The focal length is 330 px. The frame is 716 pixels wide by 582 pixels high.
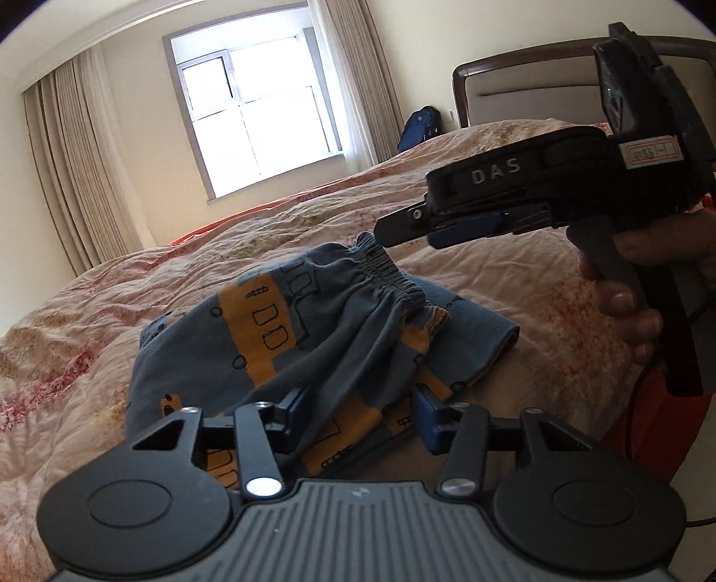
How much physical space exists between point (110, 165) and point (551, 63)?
297.3cm

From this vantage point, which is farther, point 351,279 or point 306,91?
point 306,91

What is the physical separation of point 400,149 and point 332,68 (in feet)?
3.311

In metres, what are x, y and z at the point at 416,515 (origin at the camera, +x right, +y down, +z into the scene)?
(0.010, 0.037, 0.051)

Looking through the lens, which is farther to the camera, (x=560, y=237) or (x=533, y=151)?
(x=560, y=237)

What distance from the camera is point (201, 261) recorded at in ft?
1.596

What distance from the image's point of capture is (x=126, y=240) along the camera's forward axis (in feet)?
6.819

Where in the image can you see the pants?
[313, 340]

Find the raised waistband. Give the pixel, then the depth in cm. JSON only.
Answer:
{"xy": [385, 269], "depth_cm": 21.1}

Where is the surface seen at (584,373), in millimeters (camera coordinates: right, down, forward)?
(144, 41, 178)

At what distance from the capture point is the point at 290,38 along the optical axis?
2672mm

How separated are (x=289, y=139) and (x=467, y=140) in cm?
301.1

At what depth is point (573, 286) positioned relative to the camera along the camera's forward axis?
21.4cm

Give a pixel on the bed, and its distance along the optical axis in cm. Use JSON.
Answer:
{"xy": [90, 323], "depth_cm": 36.2}

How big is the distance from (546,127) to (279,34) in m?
3.483

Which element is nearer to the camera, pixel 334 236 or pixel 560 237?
pixel 560 237

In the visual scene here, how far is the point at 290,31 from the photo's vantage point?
250.8 cm

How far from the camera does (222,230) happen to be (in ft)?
2.139

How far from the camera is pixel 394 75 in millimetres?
2491

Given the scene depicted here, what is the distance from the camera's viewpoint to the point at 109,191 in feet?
6.203
